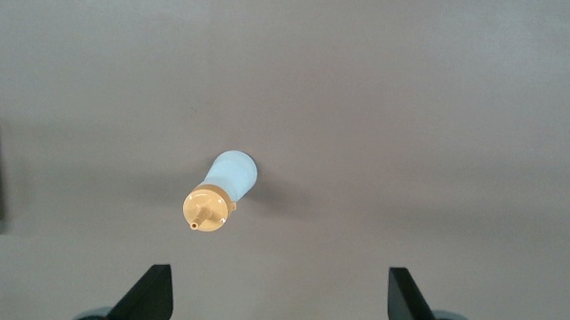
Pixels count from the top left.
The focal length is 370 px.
Question: aim check on the bottle at x=221, y=191, tolerance 4.7 centimeters
Answer: No

Question: what's the forward distance to the bottle at x=221, y=191 from the fingertips along the approach axis
Use centimetres. Digits only.
Answer: 26.9

